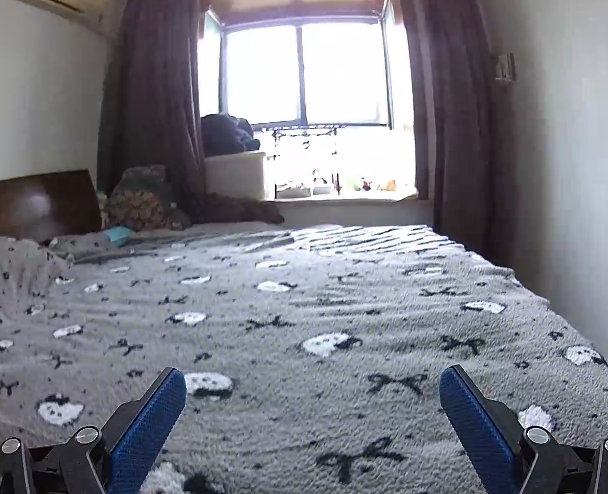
The spot at (408, 100) lies at roughly 1.87 meters from the camera.
The spot at (364, 116) lies at roughly 2.46 meters from the camera.
The spot at (111, 105) lies at roughly 1.74 meters from the camera.
The spot at (314, 21) lies at roughly 2.27 meters from the camera.
The spot at (312, 166) lies at roughly 2.50 meters from the camera.
The spot at (251, 31) lies at roughly 2.35 meters from the camera.
The 3D distance between the spot at (251, 31) and the spot at (408, 100) comes to 1.59 meters.
